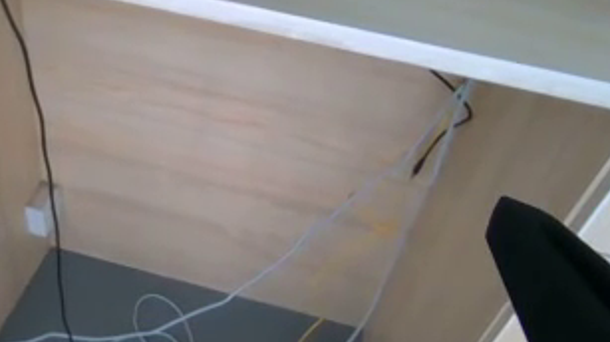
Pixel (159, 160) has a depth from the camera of 1.18 metres.
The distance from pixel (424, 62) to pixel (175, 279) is 1.04 metres.
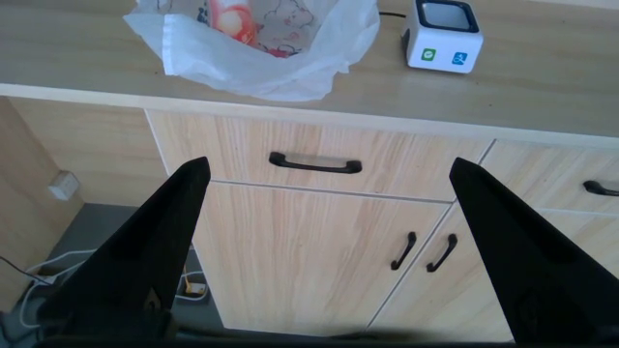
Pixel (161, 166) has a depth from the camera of 1.15 metres.
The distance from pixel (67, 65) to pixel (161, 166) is 0.77 metres.
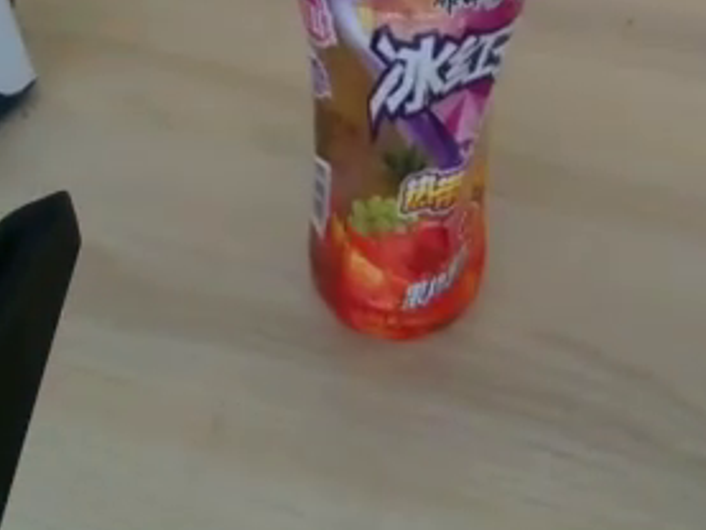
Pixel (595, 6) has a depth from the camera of 0.47 metres.
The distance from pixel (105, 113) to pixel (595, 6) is 0.28 metres.
